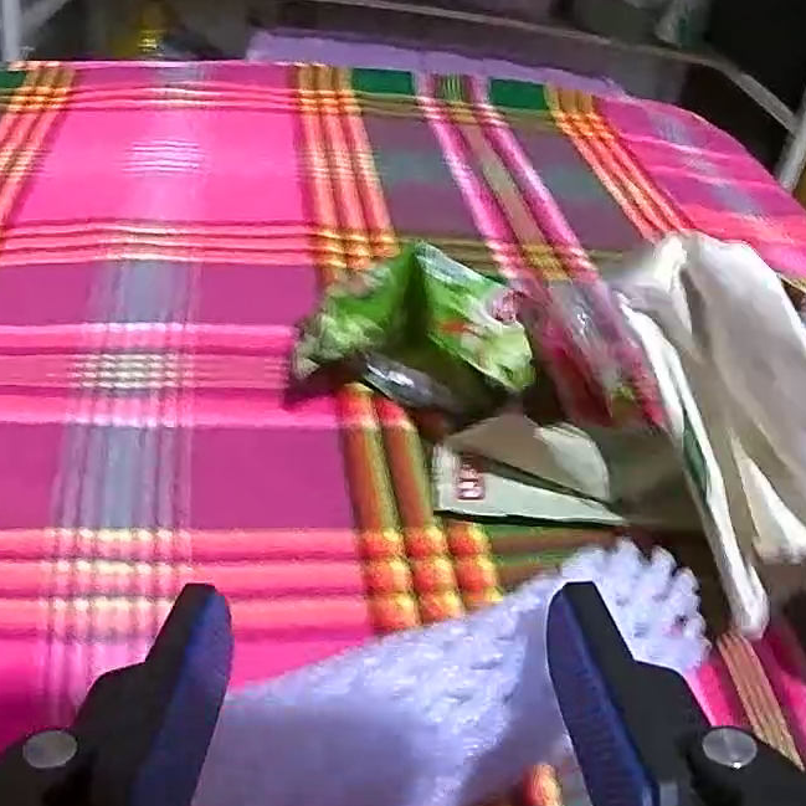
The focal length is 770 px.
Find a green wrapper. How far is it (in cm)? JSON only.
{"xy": [427, 332], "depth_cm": 18.8}
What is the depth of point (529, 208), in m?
0.31
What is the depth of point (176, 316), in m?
0.23
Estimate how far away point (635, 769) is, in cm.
7.4
